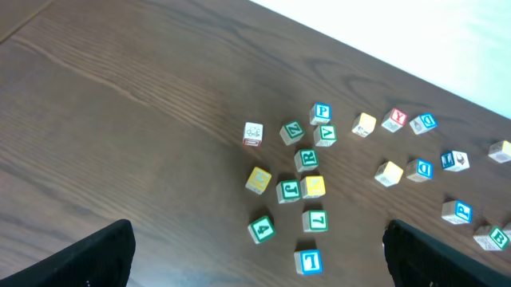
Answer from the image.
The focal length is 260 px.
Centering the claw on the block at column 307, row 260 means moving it 7.4 cm right and 24.5 cm down.
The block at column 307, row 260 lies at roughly 37.5 cm from the camera.
